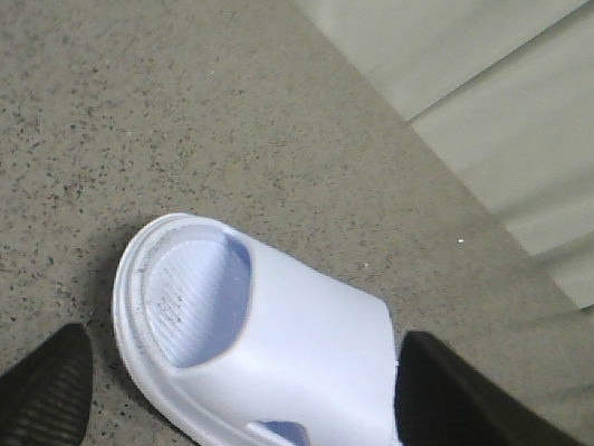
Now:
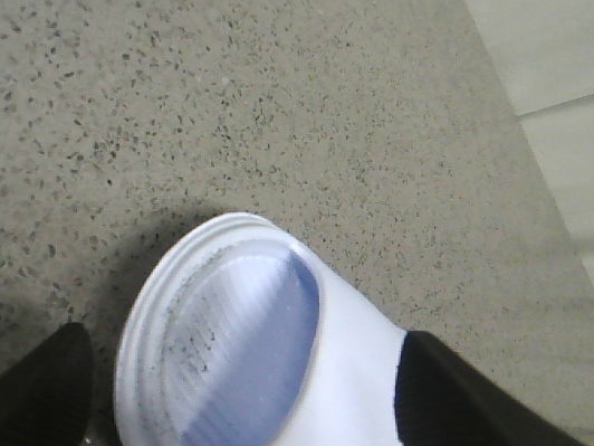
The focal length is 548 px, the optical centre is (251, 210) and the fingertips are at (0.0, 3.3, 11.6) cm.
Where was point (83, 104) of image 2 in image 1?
[50, 162]
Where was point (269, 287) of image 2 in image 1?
[217, 265]
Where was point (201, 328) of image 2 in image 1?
[169, 291]
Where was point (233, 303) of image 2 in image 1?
[190, 275]
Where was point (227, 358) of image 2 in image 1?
[194, 314]
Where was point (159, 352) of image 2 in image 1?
[139, 298]
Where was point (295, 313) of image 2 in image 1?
[242, 282]
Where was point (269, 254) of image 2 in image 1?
[209, 238]
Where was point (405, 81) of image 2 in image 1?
[296, 110]
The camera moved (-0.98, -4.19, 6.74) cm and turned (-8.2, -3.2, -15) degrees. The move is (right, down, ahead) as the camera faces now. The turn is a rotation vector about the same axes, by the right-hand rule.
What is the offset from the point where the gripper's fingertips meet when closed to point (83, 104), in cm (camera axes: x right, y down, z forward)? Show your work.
In image 1: (50, 162)
Lens distortion: small
Without the rotation = (50, 162) rotated by (8.2, 3.2, 15) degrees = (108, 36)
Parallax in y = 36 − 104 = -68 px
Pixels from centre = 36 − 210 = -174 px
Depth = (focal length × move down − pixels from centre × move ahead) / parallax = (548 × (-4.19) − (-174) × 6.74) / (-68) = (-2296.12 − (-1172.76)) / (-68) = -1123.36 / (-68) = 16.5 cm
Right of the camera = (x − centre x) × depth / focal length = (83 − 251) × 16.5 / 548 = -5.1 cm
Down from the camera = (y − centre y) × depth / focal length = (104 − 210) × 16.5 / 548 = -3.2 cm
From the fingertips = (right, down, depth) − fingertips = (-5.1, -3.2, 16.5) − (0.0, 3.3, 11.6) = (-5.1, -6.5, 4.9) cm
Between the fingers? no
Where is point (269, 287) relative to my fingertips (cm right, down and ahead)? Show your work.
In image 1: (217, 265)
Lens distortion: small
Without the rotation = (217, 265) rotated by (8.2, 3.2, 15) degrees = (245, 181)
Parallax in y = 181 − 287 = -106 px
Pixels from centre = 181 − 210 = -29 px
Depth = (focal length × move down − pixels from centre × move ahead) / parallax = (548 × (-4.19) − (-29) × 6.74) / (-106) = (-2296.12 − (-195.46)) / (-106) = -2100.66 / (-106) = 19.8 cm
Right of the camera = (x − centre x) × depth / focal length = (269 − 251) × 19.8 / 548 = 0.7 cm
Down from the camera = (y − centre y) × depth / focal length = (287 − 210) × 19.8 / 548 = 2.8 cm
From the fingertips = (right, down, depth) − fingertips = (0.7, 2.8, 19.8) − (0.0, 3.3, 11.6) = (0.7, -0.5, 8.2) cm
Between the fingers? no
